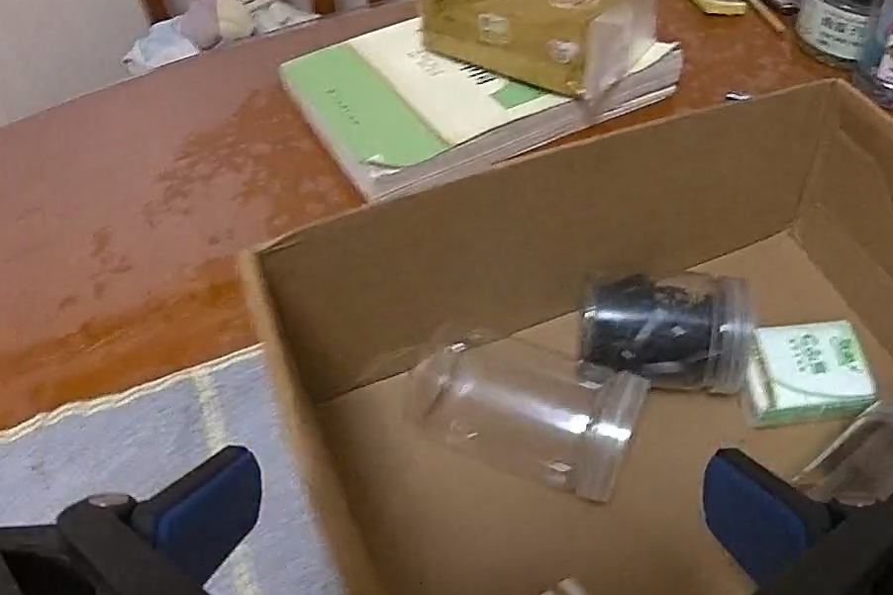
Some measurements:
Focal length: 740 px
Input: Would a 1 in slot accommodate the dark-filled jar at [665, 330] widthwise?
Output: No.
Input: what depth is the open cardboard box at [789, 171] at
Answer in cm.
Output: 36 cm.
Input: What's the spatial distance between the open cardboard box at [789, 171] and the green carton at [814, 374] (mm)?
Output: 109 mm.
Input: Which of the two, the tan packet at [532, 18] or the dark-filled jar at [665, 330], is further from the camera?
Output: The tan packet.
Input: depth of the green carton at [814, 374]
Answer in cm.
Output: 31 cm.
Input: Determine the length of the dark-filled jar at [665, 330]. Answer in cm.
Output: 8 cm.
